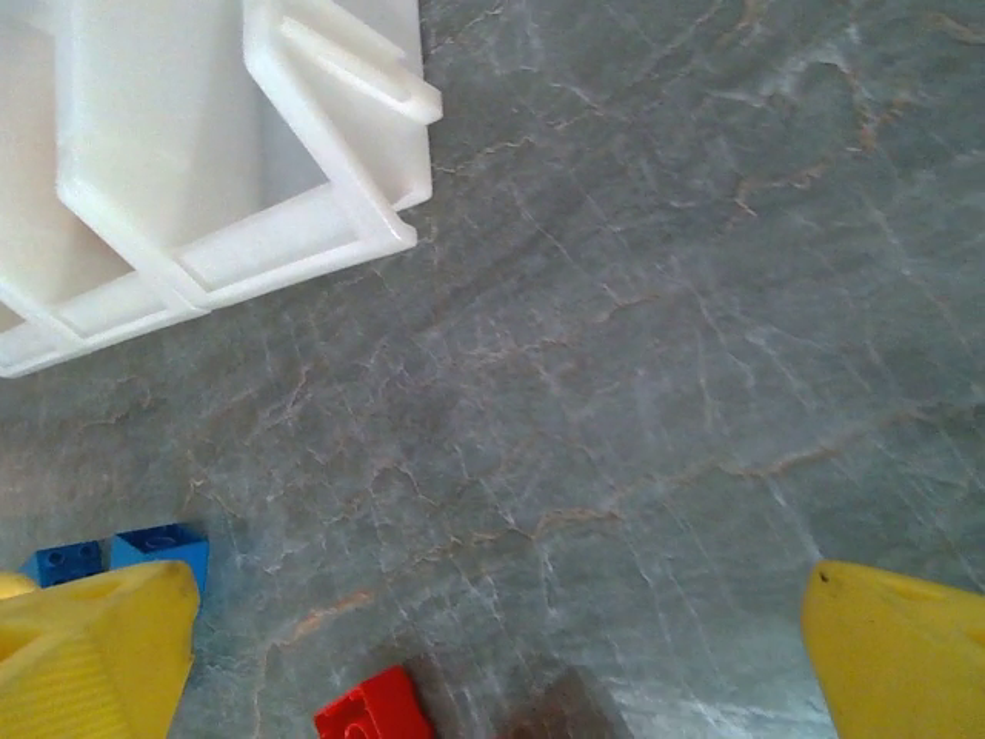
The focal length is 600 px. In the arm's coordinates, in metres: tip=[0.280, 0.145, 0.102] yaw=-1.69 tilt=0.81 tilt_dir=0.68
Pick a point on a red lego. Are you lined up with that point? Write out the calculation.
Red lego: at (380, 708)
Going straight down, the gripper lands at: (693, 512)
Gap right in the image: about -0.100 m
Gap up in the image: about -0.072 m
Image right, in the arm's axes = (cos(yaw), sin(yaw)) = (cos(-1.69), sin(-1.69)) = (-0.119, -0.993)
Image up, in the arm's axes = (-sin(yaw), cos(yaw)) = (0.993, -0.119)
Move = gap right * image right + gap up * image up = -0.100 * (-0.119, -0.993) + (-0.072) * (0.993, -0.119) = (-0.060, 0.108) m
Goal = tip + move = (0.280, 0.145) + (-0.060, 0.108) = (0.220, 0.253) m
Distance to move = sqrt((-0.060)^2 + 0.108^2) = 0.124 m
Lined up (within 0.02 m)? 0.124 >= 0.02, so no
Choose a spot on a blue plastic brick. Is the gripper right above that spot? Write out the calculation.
Blue plastic brick: at (162, 542)
Going straight down, the gripper lands at: (693, 512)
Gap right in the image: about -0.257 m
Gap up in the image: about -0.038 m
Image right, in the arm's axes = (cos(yaw), sin(yaw)) = (cos(-1.69), sin(-1.69)) = (-0.119, -0.993)
Image up, in the arm's axes = (-sin(yaw), cos(yaw)) = (0.993, -0.119)
Move = gap right * image right + gap up * image up = -0.257 * (-0.119, -0.993) + (-0.038) * (0.993, -0.119) = (-0.007, 0.260) m
Goal = tip + move = (0.280, 0.145) + (-0.007, 0.260) = (0.273, 0.405) m
Distance to move = sqrt((-0.007)^2 + 0.260^2) = 0.260 m
Lined up (within 0.02 m)? 0.260 >= 0.02, so no
